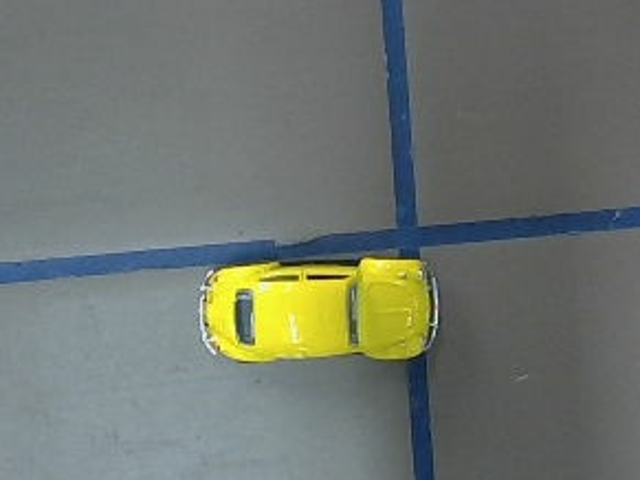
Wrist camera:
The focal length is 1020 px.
Tell me the distance between the camera and the spot at [172, 210]. Report lengths in cm. Leave out the unit. 49.0
For this image, determine the depth of the spot at [18, 175]. Report lengths in cm. Leave out the unit. 48.7
Please tell me the depth of the spot at [18, 153] as seen from the camera. Report lengths in cm. Leave out the unit. 48.7
For this image, determine the depth of the spot at [128, 31]. Report lengths in cm. Leave out the unit. 48.3
Based on this photo, what's the distance between the spot at [172, 210] and the spot at [254, 340] in cm? Leave out the unit. 7.9
Along the viewing direction, how far away is the spot at [234, 181] in cm? Leave out the unit. 49.0
Camera-to-spot at [254, 340] range in cm? Leave out the unit. 45.9
